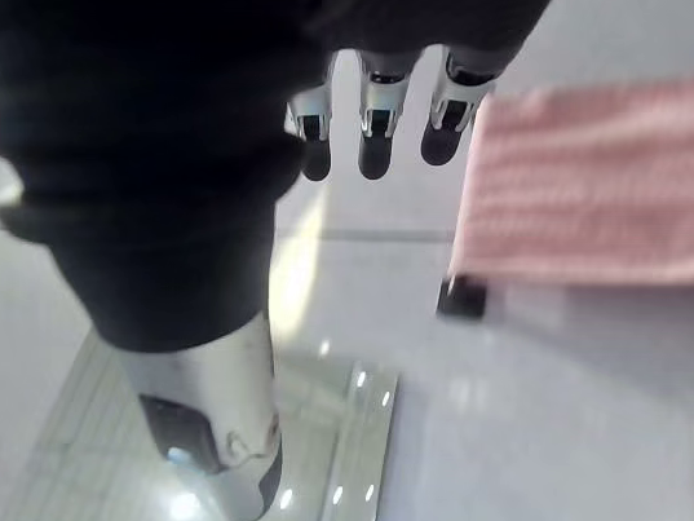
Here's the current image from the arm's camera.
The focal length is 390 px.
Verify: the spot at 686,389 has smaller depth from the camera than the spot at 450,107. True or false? False
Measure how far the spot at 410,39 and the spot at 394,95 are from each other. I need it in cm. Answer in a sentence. The distance is about 7.7 cm.
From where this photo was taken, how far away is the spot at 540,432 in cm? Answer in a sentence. The camera is 42.7 cm from the spot at 540,432.
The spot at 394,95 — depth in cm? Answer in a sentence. That's 14.2 cm.
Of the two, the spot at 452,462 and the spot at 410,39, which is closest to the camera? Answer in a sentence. It looks like the spot at 410,39 is nearer.
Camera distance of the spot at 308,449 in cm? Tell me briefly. Close to 48.9 cm.
